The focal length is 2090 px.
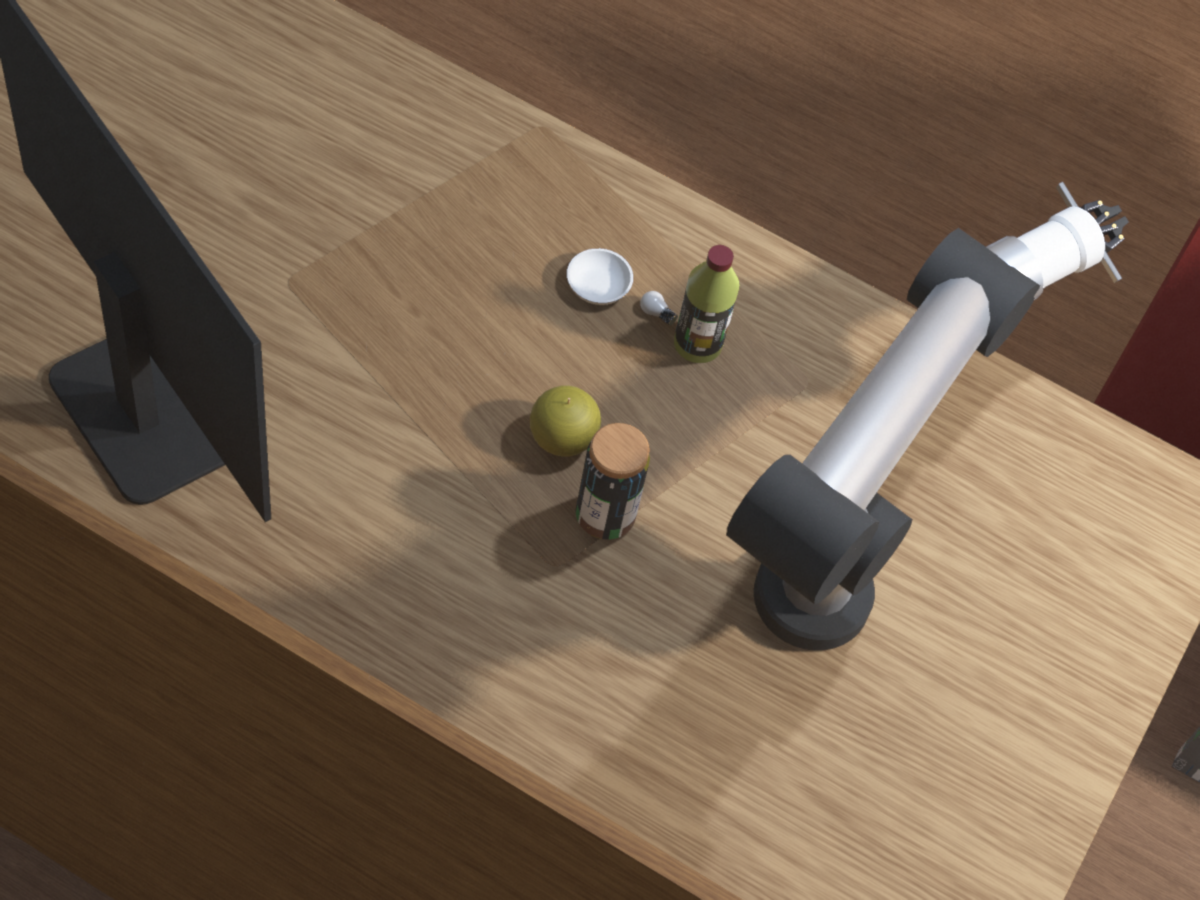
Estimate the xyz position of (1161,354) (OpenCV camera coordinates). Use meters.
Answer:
(0.880, -0.150, 3.273)

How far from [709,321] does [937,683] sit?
1.635 ft

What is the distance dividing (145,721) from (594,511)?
1.822 feet

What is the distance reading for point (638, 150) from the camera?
3893 millimetres

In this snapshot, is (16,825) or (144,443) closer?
(144,443)

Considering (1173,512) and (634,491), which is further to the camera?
(1173,512)

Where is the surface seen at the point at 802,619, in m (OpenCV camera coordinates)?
(0.227, 0.190, 2.340)

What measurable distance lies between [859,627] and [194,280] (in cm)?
84.8

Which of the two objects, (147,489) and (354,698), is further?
(147,489)

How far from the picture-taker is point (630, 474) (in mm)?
2283

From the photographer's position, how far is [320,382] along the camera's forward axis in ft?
8.123

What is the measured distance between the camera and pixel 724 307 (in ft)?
8.042

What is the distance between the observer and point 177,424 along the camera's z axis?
7.920 ft

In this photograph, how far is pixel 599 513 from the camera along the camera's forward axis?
92.62 inches

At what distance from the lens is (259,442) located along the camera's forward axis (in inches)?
81.33

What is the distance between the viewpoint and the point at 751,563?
2.410 m

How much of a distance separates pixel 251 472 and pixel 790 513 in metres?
0.559
